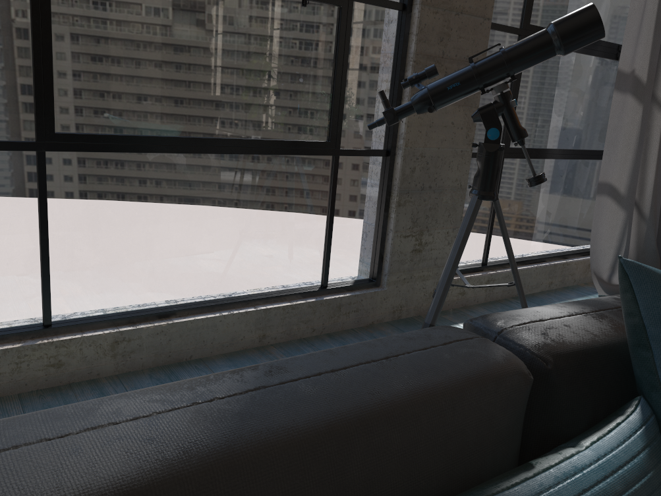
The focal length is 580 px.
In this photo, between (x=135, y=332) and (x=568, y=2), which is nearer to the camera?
(x=135, y=332)

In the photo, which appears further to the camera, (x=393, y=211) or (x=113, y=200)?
(x=393, y=211)

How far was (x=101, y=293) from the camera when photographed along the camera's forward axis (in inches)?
82.1

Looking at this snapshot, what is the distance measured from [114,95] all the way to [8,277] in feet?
2.25

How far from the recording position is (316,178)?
248 centimetres

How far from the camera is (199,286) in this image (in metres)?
2.30

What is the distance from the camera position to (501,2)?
2833mm

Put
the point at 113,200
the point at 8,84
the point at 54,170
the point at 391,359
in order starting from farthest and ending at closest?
1. the point at 113,200
2. the point at 54,170
3. the point at 8,84
4. the point at 391,359

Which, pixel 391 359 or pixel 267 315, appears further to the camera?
pixel 267 315

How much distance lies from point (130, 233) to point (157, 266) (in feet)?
0.54

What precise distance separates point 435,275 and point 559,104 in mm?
1263

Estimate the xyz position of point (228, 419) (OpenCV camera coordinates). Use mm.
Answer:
(-116, 194, 663)

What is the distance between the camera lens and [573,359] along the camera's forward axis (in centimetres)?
98

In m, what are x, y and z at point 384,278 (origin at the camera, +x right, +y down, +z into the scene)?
(0.26, 0.15, 2.80)

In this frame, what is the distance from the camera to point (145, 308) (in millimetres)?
2198

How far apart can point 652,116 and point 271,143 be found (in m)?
2.36

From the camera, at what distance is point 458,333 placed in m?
0.97

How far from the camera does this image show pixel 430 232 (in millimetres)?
2862

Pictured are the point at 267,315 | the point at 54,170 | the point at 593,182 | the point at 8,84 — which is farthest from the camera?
the point at 593,182

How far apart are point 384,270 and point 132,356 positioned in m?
1.22

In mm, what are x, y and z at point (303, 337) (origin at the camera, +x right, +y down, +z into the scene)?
(-119, 395, 2578)

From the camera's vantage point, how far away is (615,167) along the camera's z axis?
342 centimetres

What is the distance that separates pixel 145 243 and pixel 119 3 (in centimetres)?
81
